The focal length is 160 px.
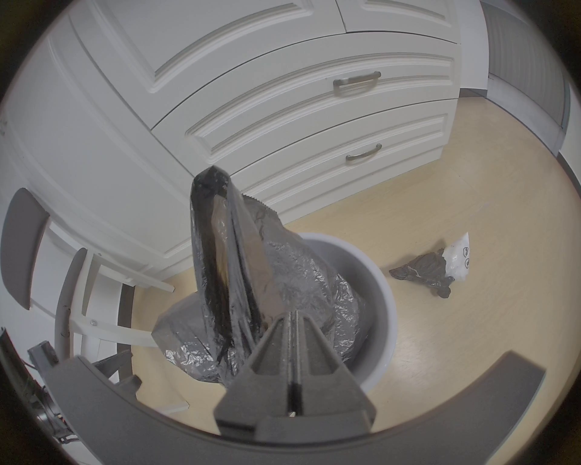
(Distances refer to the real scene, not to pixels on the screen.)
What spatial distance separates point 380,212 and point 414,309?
29.2 cm

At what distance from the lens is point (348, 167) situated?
39.9 centimetres

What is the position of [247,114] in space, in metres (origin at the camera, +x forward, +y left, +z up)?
(0.240, 0.078, 0.218)

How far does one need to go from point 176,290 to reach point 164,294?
109 millimetres

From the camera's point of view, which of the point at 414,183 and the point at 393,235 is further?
the point at 414,183

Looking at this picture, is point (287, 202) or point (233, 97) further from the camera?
point (287, 202)

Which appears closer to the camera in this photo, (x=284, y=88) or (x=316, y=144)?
(x=284, y=88)

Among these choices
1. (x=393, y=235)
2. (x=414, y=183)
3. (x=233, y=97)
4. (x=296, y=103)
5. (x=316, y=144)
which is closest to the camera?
(x=233, y=97)

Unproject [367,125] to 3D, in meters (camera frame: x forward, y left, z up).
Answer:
(0.305, -0.185, 0.256)

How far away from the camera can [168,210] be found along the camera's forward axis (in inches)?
13.82

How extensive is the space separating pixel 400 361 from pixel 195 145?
2.097 feet

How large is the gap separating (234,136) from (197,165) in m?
0.101

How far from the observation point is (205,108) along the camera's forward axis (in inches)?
8.21

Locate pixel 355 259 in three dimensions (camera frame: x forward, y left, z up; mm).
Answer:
(183, -80, -32)

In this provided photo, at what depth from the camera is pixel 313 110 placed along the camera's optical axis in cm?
26.1

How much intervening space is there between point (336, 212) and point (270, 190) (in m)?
0.230

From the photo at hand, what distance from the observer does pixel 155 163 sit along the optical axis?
0.812ft

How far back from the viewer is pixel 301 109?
0.256 metres

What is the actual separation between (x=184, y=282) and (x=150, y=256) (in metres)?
0.189

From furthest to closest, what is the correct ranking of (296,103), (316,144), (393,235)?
(393,235), (316,144), (296,103)

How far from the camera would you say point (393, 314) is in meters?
0.133

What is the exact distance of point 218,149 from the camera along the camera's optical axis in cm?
27.7

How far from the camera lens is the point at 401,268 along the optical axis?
0.964ft
